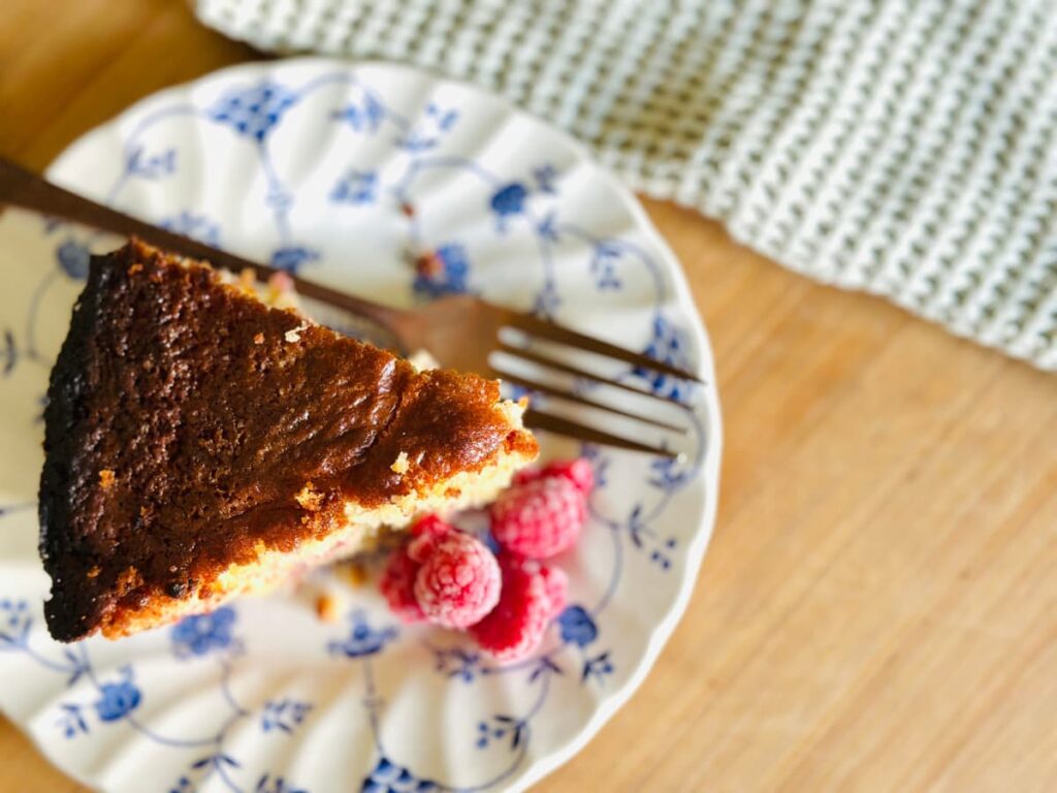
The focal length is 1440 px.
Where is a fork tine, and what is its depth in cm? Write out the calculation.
Pixel: (593, 345)
Opposite edges: (509, 317), (701, 381)
Span in the image = √((701 - 509)² + (381 - 317)²) = 202 px
Real span ≈ 4.5 cm
Distance = focal length × real span / span in the image = 1440 × 4.5 / 202 = 32.1 cm
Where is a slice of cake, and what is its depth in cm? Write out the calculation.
Pixel: (234, 445)
Opposite edges: (44, 467), (518, 415)
Span in the image = √((518 - 44)² + (467 - 415)²) = 477 px
Real span ≈ 9.4 cm
Distance = focal length × real span / span in the image = 1440 × 9.4 / 477 = 28.4 cm
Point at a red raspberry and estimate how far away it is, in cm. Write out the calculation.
Pixel: (516, 611)
Opposite edges: (500, 660), (533, 562)
Span in the image = √((533 - 500)² + (660 - 562)²) = 103 px
Real span ≈ 2.2 cm
Distance = focal length × real span / span in the image = 1440 × 2.2 / 103 = 30.8 cm
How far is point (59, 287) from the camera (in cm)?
32.6
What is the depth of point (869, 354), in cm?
33.0
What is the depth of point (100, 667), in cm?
31.4
